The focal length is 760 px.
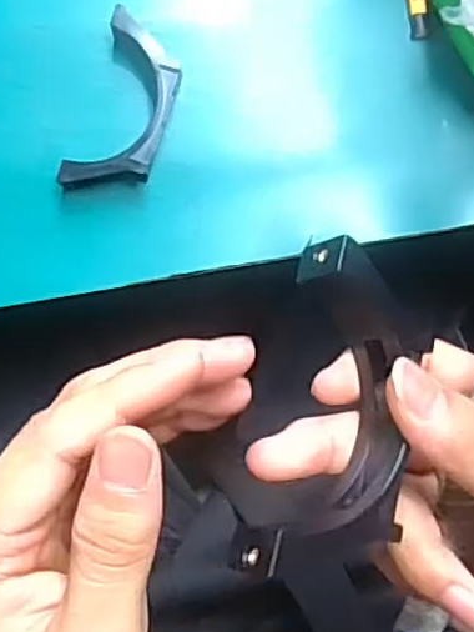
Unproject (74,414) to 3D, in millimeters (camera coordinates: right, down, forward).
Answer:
(-41, 25, 195)

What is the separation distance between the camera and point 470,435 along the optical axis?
208mm

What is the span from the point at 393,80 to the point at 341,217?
0.260 ft

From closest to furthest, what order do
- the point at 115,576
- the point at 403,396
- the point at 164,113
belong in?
the point at 115,576 < the point at 403,396 < the point at 164,113

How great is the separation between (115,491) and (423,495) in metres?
0.105

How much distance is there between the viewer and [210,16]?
40.3 cm

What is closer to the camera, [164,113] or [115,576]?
[115,576]

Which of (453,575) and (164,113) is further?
(164,113)

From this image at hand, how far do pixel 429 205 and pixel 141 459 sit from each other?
0.262m

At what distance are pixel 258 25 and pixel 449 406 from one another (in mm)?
271

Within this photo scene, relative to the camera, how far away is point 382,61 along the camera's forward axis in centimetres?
40.3

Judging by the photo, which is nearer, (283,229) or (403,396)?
(403,396)

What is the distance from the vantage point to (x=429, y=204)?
1.305 feet

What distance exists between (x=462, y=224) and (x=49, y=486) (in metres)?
0.275

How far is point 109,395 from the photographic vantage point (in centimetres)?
19.5

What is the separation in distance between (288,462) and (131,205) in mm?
213

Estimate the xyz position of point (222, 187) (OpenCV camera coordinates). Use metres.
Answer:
(-0.008, -0.068, 0.404)

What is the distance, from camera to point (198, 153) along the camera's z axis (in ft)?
1.321

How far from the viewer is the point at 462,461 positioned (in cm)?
20.7

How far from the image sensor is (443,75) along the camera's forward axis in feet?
1.327

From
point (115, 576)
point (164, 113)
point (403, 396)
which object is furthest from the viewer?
point (164, 113)

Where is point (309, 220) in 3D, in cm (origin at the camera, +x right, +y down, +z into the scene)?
(3.9, -5.1, 40.5)

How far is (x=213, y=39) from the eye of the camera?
40.4 centimetres
